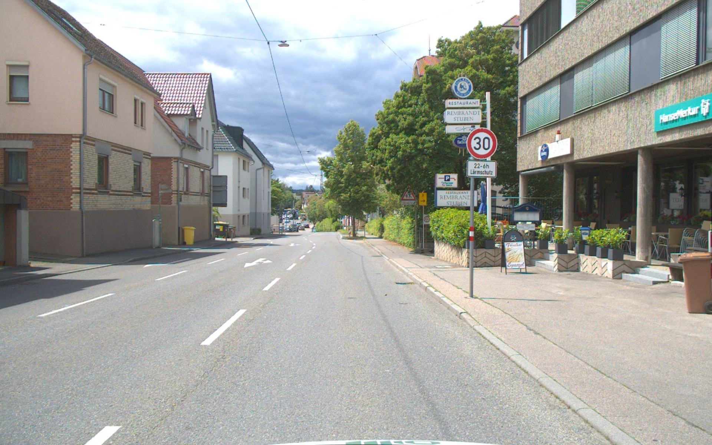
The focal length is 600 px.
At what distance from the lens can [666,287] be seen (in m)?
12.6

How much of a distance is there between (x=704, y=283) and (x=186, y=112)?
33536mm

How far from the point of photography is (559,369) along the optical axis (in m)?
6.34

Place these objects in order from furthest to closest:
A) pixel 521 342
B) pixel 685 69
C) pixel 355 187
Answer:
pixel 355 187 > pixel 685 69 > pixel 521 342

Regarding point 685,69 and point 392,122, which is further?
point 392,122

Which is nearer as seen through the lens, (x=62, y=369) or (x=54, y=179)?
(x=62, y=369)

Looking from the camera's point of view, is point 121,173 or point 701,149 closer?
point 701,149

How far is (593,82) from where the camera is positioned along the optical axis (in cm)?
1871

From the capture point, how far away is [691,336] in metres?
7.81

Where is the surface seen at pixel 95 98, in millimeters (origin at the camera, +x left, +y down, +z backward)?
(10589, -4575, -23760)

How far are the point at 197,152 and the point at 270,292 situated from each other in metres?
29.2

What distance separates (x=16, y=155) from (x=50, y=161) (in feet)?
5.01

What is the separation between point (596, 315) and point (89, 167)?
20.4m

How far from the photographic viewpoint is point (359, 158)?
5960cm

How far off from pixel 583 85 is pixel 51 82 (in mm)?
19206

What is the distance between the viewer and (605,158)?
19.4 meters

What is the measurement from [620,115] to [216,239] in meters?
35.5

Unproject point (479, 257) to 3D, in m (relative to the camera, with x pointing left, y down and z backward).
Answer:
(-3.81, 1.17, -19.34)

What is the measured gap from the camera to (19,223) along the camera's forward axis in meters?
18.6

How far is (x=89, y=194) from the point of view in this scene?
77.1 ft

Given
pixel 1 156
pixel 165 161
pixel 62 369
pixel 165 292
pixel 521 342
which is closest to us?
pixel 62 369

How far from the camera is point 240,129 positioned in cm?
6446

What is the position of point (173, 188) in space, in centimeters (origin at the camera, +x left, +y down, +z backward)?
(1137, -177, -3616)
